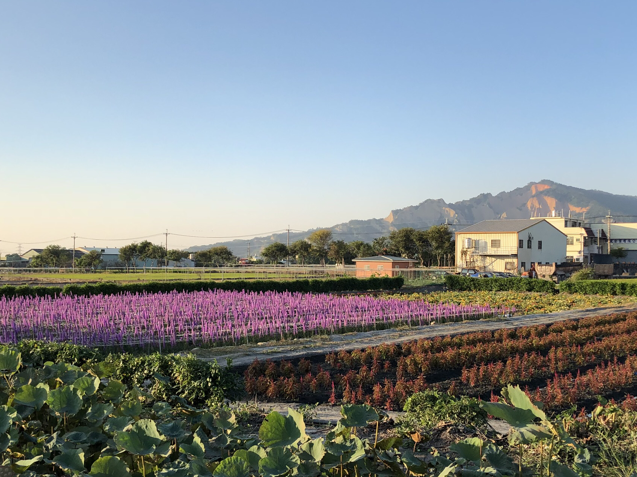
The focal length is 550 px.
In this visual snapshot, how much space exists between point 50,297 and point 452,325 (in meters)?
14.9

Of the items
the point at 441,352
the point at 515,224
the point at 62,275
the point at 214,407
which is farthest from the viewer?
the point at 515,224

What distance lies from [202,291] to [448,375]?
1545cm

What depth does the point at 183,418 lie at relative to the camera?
4.70 m

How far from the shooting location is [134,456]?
11.3ft

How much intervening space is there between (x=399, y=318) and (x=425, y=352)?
696cm

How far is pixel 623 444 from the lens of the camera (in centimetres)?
529

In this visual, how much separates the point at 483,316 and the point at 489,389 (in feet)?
38.4

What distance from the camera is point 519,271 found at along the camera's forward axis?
51154 millimetres

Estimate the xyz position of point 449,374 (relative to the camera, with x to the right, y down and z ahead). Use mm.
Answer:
(2516, 2636, 10504)

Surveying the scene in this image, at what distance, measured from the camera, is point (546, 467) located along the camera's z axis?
3.73 m

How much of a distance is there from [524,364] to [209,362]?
6.12 meters

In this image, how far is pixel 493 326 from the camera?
56.7 ft

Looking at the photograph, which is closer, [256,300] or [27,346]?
[27,346]

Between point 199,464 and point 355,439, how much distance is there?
3.50ft

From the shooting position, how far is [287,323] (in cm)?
1641

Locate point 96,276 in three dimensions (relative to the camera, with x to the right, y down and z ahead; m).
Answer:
(-19.29, 3.37, 47.23)

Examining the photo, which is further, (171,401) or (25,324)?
(25,324)

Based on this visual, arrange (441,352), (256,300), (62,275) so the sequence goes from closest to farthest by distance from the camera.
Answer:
(441,352)
(256,300)
(62,275)

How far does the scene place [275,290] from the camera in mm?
27294

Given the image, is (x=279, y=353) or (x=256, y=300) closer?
(x=279, y=353)

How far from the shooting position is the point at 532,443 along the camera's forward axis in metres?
3.53

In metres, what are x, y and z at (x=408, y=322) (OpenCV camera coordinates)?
(3.03, 2.87, 18.45)
